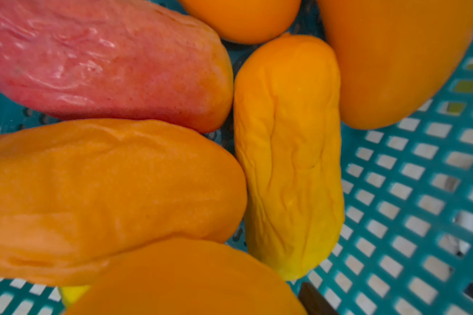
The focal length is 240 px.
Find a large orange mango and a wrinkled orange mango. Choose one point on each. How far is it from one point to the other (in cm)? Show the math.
Large orange mango: pixel (26, 205), depth ≈ 7.3 cm
Wrinkled orange mango: pixel (288, 77), depth ≈ 9.2 cm
Offset across the image ≈ 9.6 cm
Depth offset = 9.2 - 7.3 = 1.9 cm
Straight-line distance = √(offset across the image² + depth offset²) = √(9.6² + 1.9²) = 9.8 cm
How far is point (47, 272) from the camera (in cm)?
7.7
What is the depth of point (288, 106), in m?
0.094
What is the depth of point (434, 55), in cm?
9.4
